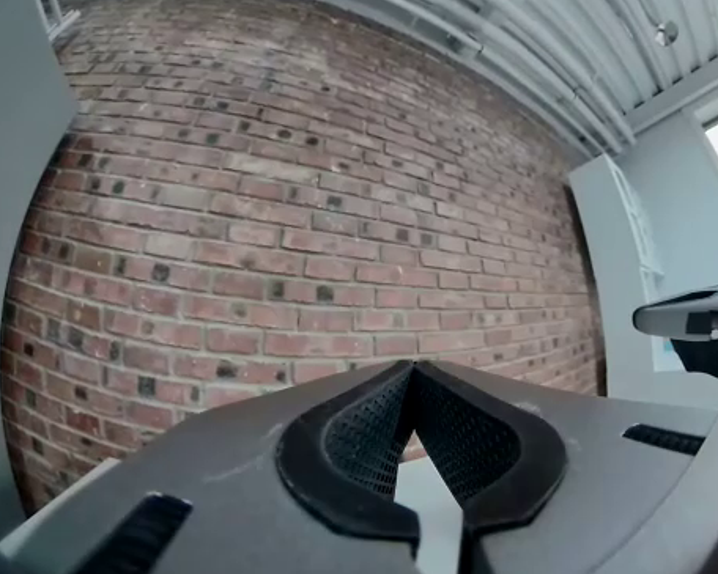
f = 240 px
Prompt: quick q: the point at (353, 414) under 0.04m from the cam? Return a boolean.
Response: false

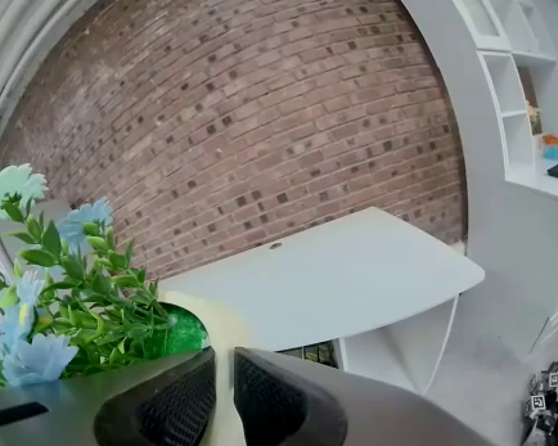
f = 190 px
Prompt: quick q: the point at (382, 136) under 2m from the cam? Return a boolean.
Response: true

